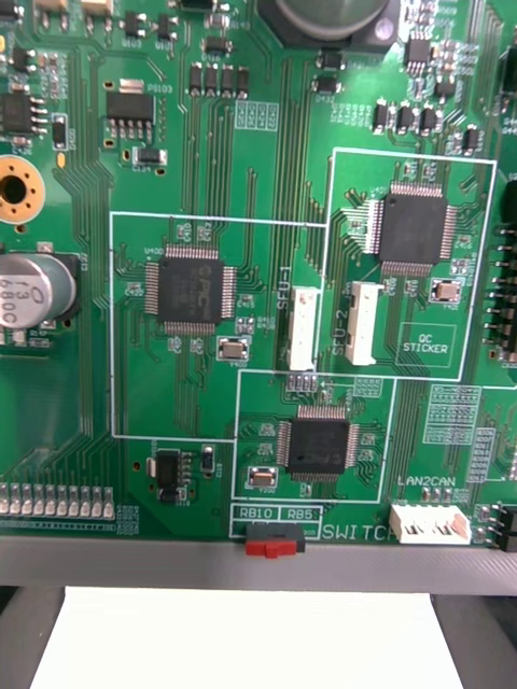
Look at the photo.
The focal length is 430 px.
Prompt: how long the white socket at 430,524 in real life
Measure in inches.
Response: 0.5 in

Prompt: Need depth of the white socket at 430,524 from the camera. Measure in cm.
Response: 7.4 cm

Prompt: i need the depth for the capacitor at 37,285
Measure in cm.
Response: 5.5 cm

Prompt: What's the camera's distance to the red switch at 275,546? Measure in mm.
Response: 70 mm

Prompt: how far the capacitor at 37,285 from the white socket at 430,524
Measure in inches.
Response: 2.9 in

